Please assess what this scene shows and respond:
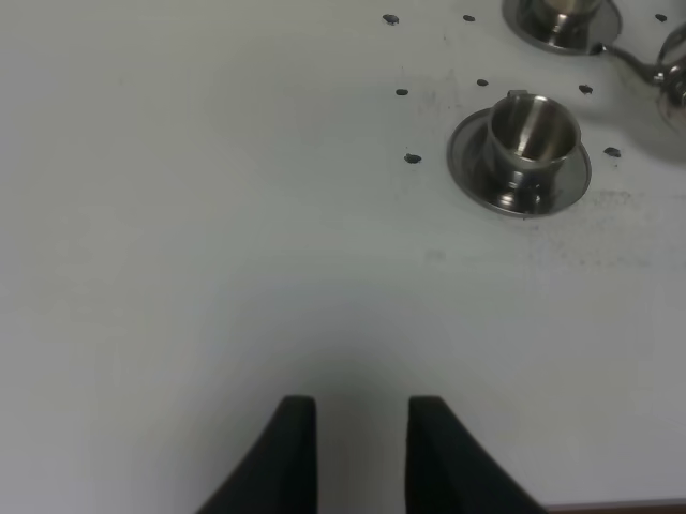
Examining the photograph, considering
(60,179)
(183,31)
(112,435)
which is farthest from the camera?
(183,31)

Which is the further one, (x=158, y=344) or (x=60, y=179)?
(x=60, y=179)

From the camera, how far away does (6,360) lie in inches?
12.74

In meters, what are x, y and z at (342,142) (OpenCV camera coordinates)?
(-0.004, -0.077, 0.422)

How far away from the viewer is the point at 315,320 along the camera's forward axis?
0.35 m

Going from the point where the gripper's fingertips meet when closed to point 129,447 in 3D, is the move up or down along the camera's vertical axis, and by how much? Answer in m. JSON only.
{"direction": "down", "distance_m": 0.056}

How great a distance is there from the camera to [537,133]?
1.303 feet

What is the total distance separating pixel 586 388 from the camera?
337 mm

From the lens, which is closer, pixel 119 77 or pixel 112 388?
pixel 112 388

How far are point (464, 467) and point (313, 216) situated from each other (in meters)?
0.30

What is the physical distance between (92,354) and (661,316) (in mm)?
305

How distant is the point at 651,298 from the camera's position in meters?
0.37

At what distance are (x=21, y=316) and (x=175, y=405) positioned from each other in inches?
3.78

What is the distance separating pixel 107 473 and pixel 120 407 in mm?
31

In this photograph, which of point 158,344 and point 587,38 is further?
point 587,38

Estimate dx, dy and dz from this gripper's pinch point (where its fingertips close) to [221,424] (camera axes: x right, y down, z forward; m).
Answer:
(-0.065, 0.049, 0.189)

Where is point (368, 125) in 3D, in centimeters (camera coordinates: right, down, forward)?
(1.3, -9.0, 43.3)

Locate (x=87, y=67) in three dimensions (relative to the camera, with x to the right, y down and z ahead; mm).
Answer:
(-176, -130, 442)

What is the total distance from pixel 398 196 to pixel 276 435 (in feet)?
1.01

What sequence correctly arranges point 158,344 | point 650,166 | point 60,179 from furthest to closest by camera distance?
point 650,166 > point 60,179 > point 158,344

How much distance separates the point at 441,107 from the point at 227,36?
163 millimetres

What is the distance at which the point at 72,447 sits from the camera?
0.30m

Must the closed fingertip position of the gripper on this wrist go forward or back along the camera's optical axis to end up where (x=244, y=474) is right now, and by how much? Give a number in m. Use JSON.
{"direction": "back", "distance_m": 0.033}

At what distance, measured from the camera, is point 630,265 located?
384 mm

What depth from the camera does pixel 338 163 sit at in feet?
1.35

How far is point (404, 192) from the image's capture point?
0.40 metres

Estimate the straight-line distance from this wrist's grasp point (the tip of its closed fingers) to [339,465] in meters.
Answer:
0.19
